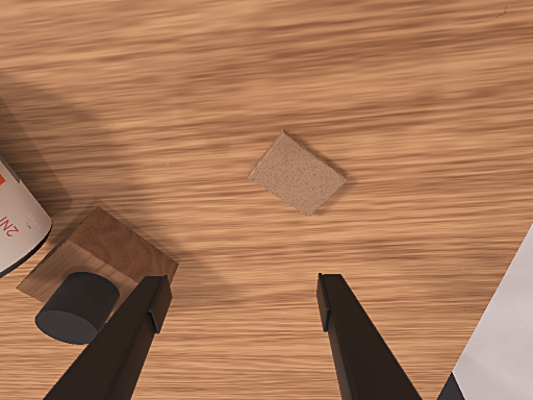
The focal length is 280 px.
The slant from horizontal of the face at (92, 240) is 90°.
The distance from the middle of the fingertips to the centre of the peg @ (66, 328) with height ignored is 13.7 centimeters.
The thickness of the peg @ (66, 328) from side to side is 3.7 centimeters.
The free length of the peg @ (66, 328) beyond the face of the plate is 2.9 centimeters.
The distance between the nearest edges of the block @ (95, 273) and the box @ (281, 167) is 10.1 centimeters.
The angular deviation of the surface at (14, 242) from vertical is 13°.
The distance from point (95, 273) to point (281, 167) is 14.2 centimeters.
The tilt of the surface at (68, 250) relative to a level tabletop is 0°.
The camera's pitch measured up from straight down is 35°.
